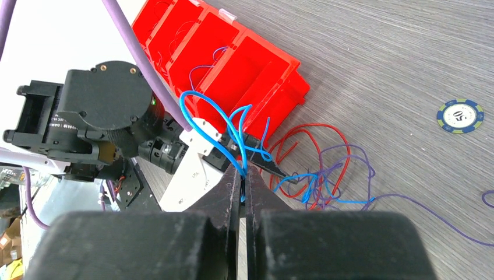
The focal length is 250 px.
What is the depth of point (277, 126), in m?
0.400
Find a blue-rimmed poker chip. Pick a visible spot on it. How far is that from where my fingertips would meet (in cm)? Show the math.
Where the fingertips would meet: at (243, 169), depth ≈ 14.9 cm
Blue-rimmed poker chip: at (460, 114), depth ≈ 27.8 cm
Forward = object depth - fingertip depth = 27.8 - 14.9 = 12.9 cm
Right of the fingertips ≈ 23.9 cm
Down from the fingertips ≈ -4.7 cm
Distance = sqrt(forward^2 + right^2 + down^2) = sqrt(12.9^2 + 23.9^2 + (-4.7)^2) = 27.6 cm
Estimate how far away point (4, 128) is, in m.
0.230
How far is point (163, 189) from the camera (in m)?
0.525
